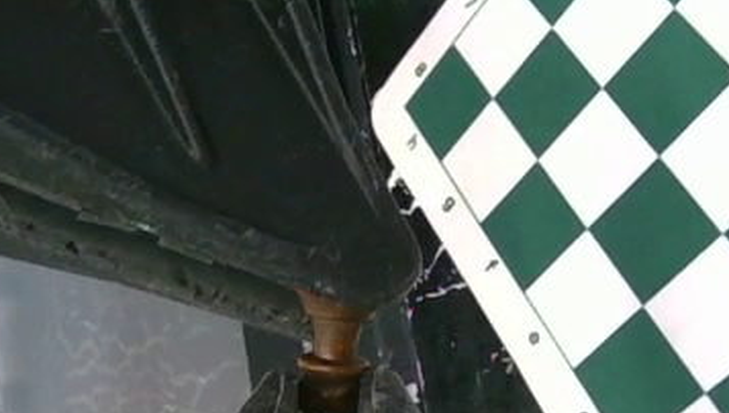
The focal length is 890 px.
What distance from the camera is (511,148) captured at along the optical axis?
359 mm

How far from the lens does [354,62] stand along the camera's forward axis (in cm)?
44.2

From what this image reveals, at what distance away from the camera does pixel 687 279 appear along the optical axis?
0.293 meters

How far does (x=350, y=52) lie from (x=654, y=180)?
187mm

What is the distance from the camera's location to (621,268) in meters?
0.312

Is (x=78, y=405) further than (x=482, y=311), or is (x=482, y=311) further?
(x=78, y=405)

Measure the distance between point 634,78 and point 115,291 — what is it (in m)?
0.404

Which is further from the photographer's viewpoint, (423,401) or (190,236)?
(423,401)

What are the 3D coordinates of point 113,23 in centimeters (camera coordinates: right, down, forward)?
(-3.6, -2.6, 13.2)

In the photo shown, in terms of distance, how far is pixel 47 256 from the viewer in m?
0.146

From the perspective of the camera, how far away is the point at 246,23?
0.140 meters

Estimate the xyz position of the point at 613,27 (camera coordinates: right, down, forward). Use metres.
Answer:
(0.092, -0.065, 0.330)

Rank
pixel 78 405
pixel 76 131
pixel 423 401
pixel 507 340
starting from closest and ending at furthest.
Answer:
pixel 76 131
pixel 507 340
pixel 423 401
pixel 78 405

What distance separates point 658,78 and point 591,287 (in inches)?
3.03

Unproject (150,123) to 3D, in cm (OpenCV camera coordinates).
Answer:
(-3.0, -1.2, 12.8)

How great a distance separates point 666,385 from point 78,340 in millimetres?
470

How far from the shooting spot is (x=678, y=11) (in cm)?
31.1

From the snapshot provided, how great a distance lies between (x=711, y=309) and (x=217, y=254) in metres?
0.208

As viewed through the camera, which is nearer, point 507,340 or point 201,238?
point 201,238

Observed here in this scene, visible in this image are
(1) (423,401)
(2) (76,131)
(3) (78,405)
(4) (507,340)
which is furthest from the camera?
(3) (78,405)

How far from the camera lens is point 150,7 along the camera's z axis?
0.135m

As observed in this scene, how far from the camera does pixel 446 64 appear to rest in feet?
1.292

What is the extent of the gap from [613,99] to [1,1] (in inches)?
9.59
